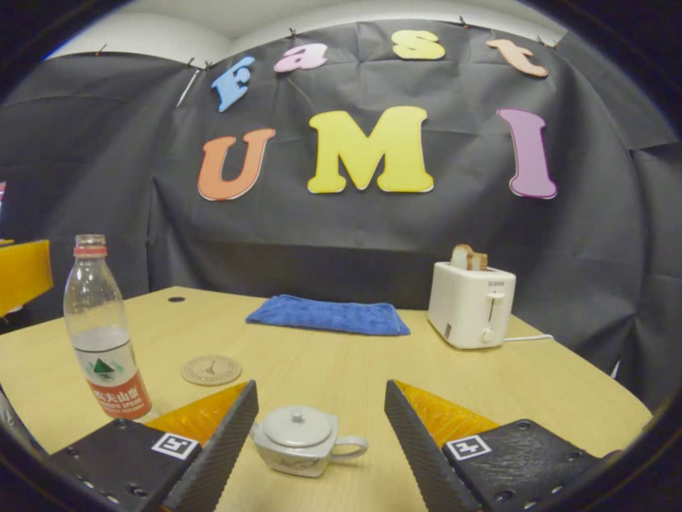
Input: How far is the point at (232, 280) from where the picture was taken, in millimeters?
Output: 802 millimeters or so.
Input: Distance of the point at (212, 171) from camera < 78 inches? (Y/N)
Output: Y
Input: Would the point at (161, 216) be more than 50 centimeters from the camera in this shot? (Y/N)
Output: Y
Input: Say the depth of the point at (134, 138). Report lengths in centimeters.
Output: About 75.2 centimeters.
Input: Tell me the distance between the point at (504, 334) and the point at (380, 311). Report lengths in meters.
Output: ~0.310 meters
